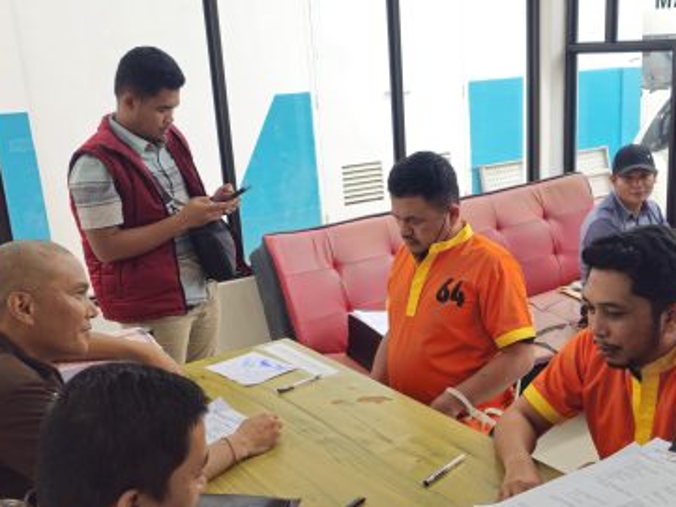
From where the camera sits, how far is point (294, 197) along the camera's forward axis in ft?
12.8

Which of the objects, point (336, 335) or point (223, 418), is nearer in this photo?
point (223, 418)

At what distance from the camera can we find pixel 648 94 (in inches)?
169

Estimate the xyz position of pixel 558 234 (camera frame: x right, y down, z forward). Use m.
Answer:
(1.14, -0.10, 4.00)

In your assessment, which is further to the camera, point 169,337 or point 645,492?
point 169,337

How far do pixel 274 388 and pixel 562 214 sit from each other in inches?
101

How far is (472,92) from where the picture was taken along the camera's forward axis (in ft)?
14.5

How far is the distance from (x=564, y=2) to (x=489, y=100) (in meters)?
0.72

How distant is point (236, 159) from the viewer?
374 centimetres

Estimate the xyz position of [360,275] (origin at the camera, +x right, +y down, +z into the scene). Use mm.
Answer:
(100, 97, 3343)

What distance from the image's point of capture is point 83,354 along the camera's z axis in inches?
63.2

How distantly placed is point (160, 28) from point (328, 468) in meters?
2.50

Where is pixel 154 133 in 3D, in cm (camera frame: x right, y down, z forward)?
(-56, -37, 254)

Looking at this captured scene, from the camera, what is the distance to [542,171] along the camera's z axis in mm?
4750

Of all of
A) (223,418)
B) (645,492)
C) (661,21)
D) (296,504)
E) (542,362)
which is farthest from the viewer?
(661,21)

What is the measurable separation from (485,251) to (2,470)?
126cm

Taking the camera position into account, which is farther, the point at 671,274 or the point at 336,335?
the point at 336,335

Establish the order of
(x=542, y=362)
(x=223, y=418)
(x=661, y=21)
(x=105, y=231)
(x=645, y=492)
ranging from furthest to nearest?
(x=661, y=21), (x=542, y=362), (x=105, y=231), (x=223, y=418), (x=645, y=492)

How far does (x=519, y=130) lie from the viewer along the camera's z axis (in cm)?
466

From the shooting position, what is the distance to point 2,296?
1.48 meters

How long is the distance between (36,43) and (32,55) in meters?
0.05

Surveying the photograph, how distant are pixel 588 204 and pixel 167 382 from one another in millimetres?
3577

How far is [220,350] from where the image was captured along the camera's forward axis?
140 inches
